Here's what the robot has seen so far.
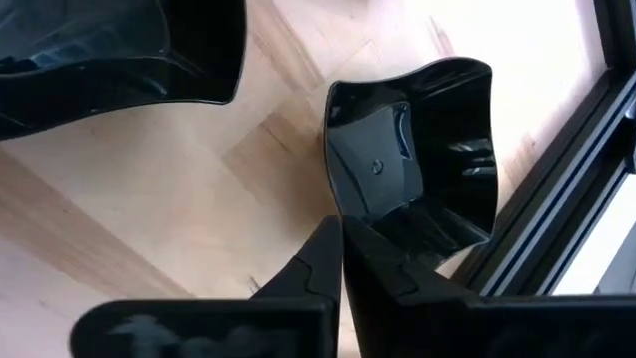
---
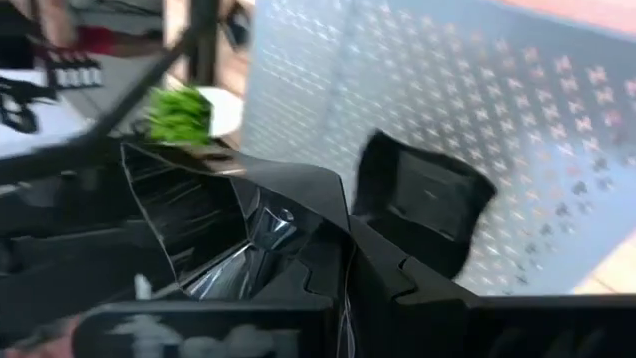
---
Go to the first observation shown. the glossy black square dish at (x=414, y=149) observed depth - 0.162 metres
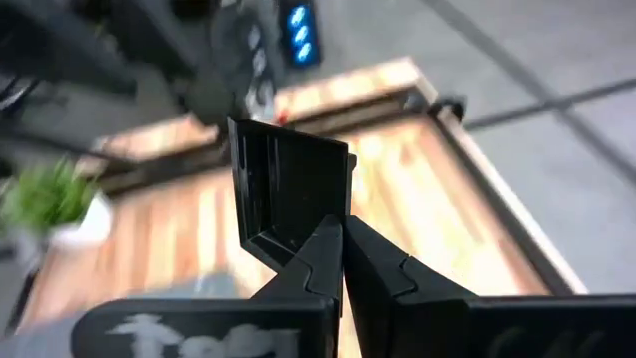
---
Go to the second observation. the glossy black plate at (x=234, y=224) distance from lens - 0.152 metres
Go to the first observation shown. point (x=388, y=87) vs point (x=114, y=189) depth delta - 0.040 metres
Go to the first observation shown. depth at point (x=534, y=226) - 0.215 metres
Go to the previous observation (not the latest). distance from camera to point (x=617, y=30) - 0.152 metres
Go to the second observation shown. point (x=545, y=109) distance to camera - 0.178 metres
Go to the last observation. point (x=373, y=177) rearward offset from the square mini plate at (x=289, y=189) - 0.426 metres
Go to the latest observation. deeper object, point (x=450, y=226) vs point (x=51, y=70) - Point (x=450, y=226)
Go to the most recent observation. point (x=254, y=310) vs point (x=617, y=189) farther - Point (x=617, y=189)
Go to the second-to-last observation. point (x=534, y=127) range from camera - 0.184 metres
